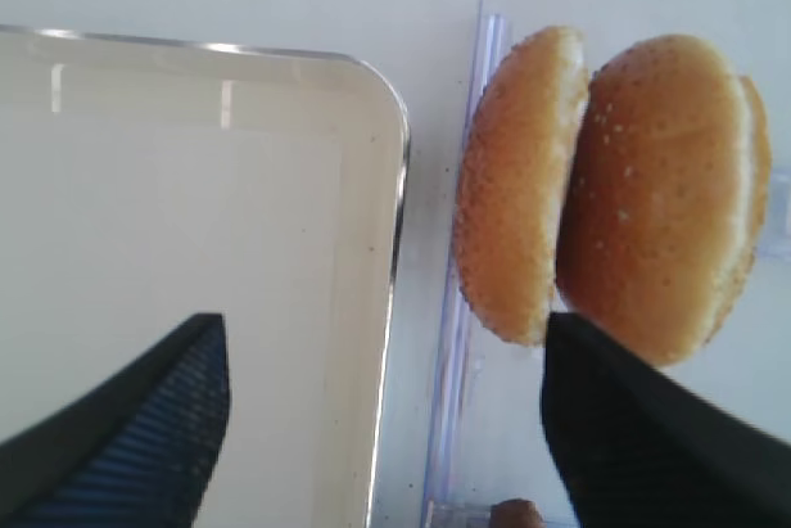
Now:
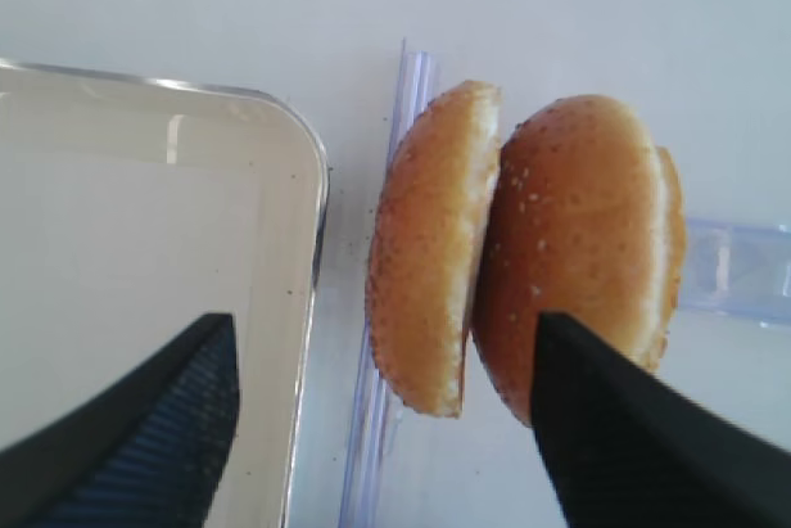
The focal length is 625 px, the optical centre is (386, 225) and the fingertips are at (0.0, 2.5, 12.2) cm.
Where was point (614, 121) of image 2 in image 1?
[696, 53]
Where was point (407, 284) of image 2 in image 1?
[500, 208]
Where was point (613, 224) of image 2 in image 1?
[699, 145]
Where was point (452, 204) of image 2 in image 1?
[544, 130]
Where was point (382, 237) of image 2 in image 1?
[473, 170]
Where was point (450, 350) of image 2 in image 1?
[543, 267]
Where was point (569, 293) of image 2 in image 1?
[657, 214]
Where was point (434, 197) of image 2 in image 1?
[526, 125]
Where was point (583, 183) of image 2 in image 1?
[668, 110]
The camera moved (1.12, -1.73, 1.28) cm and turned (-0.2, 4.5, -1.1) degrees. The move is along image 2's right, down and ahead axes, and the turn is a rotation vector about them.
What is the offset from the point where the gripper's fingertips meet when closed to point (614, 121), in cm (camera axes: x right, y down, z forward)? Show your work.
In image 1: (696, 53)
Lens distortion: small
Without the rotation = (696, 53) rotated by (0.2, -4.5, 1.1) degrees = (640, 62)
Disparity in y = 62 − 121 = -59 px
Pixels from centre = 62 − 225 = -163 px
Depth = (focal length × move down − pixels from centre × move ahead) / disparity = (625 × (-1.73) − (-163) × 1.28) / (-59) = (-1081.25 − (-208.64)) / (-59) = -872.61 / (-59) = 14.8 cm
Right of the camera = (x − centre x) × depth / focal length = (614 − 386) × 14.8 / 625 = 5.4 cm
Down from the camera = (y − centre y) × depth / focal length = (121 − 225) × 14.8 / 625 = -2.5 cm
Offset = (right, down, depth) − fingertips = (5.4, -2.5, 14.8) − (0.0, 2.5, 12.2) = (5.4, -5.0, 2.6) cm
Between the fingers? no
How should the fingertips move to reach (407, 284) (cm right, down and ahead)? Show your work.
In image 1: (500, 208)
Lens distortion: small
Without the rotation = (500, 208) rotated by (0.2, -4.5, 1.1) degrees = (450, 208)
Disparity in y = 208 − 284 = -76 px
Pixels from centre = 208 − 225 = -17 px
Depth = (focal length × move down − pixels from centre × move ahead) / disparity = (625 × (-1.73) − (-17) × 1.28) / (-76) = (-1081.25 − (-21.76)) / (-76) = -1059.49 / (-76) = 13.9 cm
Right of the camera = (x − centre x) × depth / focal length = (407 − 386) × 13.9 / 625 = 0.5 cm
Down from the camera = (y − centre y) × depth / focal length = (284 − 225) × 13.9 / 625 = 1.3 cm
Offset = (right, down, depth) − fingertips = (0.5, 1.3, 13.9) − (0.0, 2.5, 12.2) = (0.5, -1.2, 1.7) cm
Between the fingers? no
